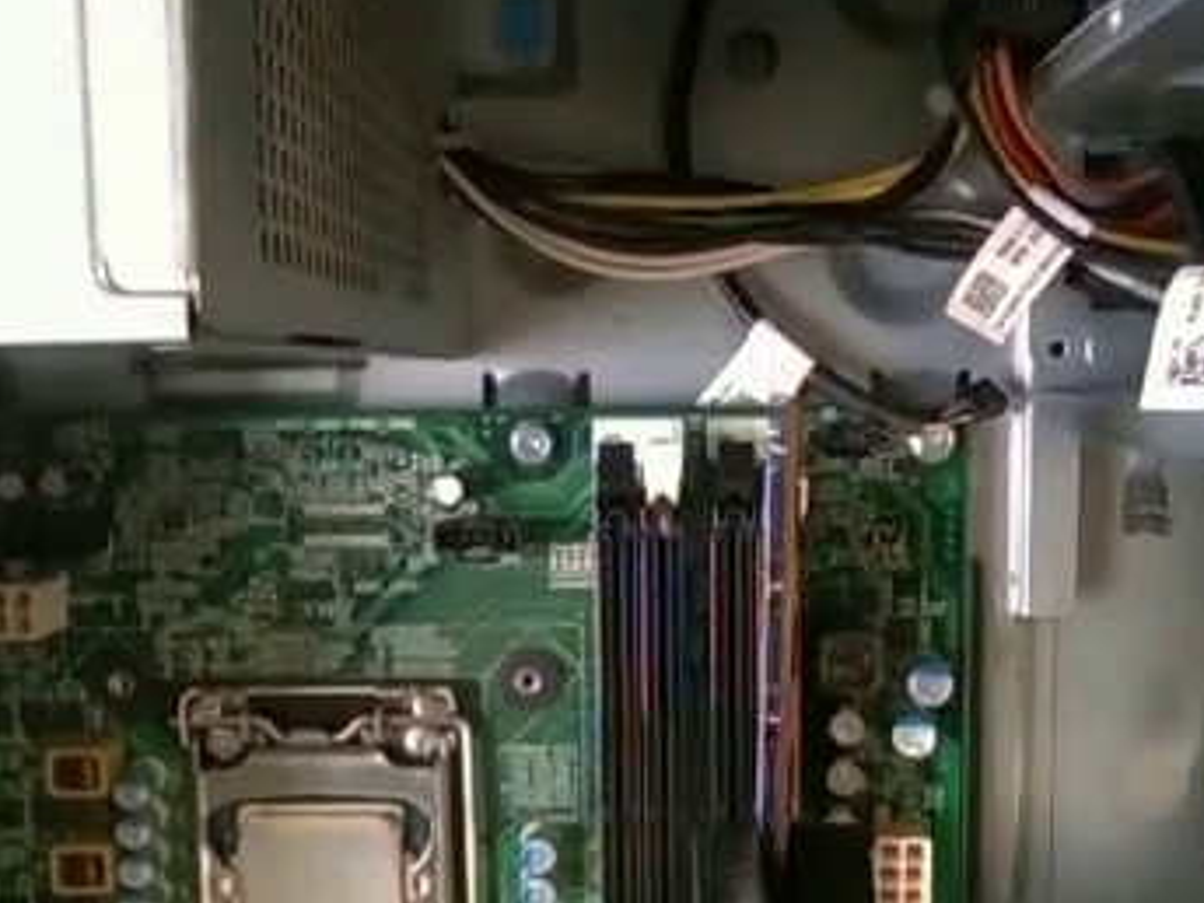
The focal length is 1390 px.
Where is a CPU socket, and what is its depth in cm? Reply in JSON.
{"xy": [337, 785], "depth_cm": 25.1}
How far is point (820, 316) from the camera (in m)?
0.259
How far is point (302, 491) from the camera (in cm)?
25.1
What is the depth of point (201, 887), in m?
0.252
